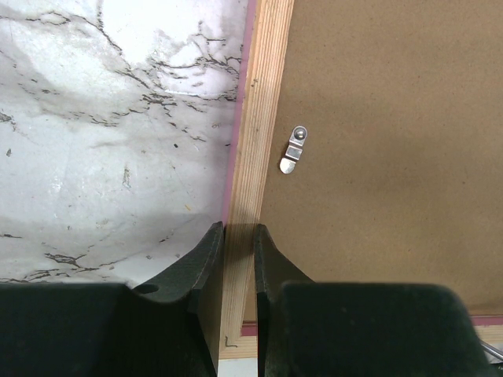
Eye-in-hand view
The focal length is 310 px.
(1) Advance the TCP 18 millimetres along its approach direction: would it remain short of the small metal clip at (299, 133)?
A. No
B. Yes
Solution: B
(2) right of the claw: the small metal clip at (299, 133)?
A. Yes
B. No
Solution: A
